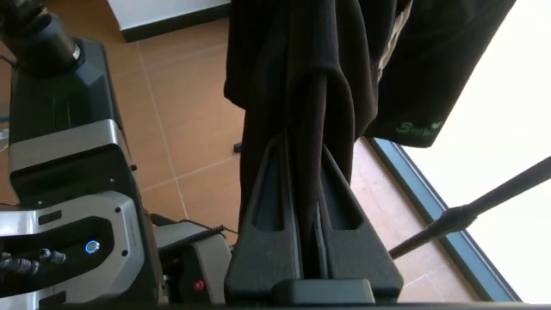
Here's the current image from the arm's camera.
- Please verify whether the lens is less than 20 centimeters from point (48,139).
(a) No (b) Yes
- (a)
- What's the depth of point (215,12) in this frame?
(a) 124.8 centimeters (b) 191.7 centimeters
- (b)
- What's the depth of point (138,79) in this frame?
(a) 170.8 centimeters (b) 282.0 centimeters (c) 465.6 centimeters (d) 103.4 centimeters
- (a)
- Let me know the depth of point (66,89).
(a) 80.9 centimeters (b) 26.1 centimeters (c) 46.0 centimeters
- (c)
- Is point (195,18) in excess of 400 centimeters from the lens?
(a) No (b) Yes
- (a)
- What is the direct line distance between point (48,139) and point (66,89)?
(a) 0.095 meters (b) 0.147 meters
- (a)
